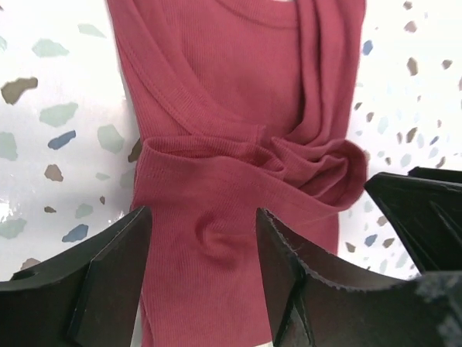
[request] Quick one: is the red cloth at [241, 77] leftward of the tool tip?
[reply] No
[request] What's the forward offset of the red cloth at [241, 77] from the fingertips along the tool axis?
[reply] 10.6 cm
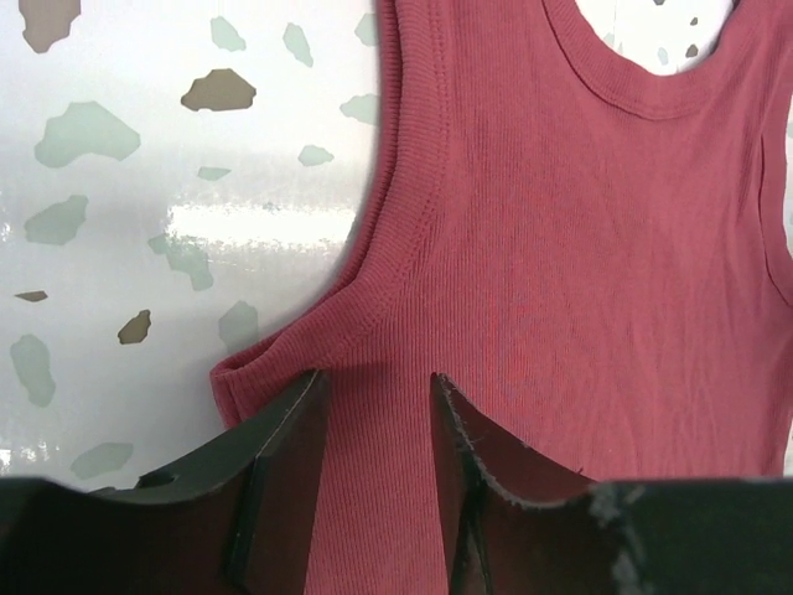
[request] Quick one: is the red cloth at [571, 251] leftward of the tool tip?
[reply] No
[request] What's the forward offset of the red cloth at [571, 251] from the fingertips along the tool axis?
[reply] 7.3 cm
